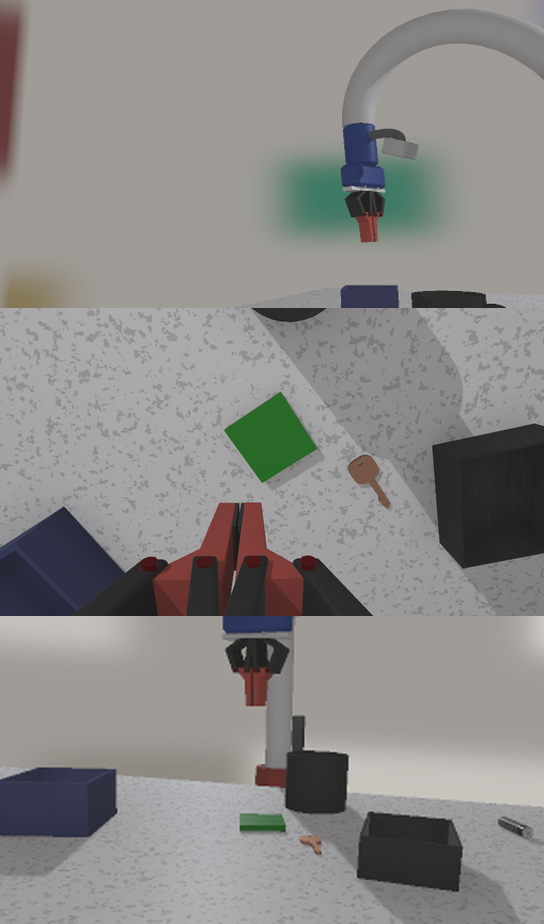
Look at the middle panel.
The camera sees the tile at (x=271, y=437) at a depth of 0.26m.
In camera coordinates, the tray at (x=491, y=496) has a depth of 0.28m.
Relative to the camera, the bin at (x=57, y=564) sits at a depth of 0.25m.
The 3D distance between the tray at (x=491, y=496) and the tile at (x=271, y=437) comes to 0.20m.
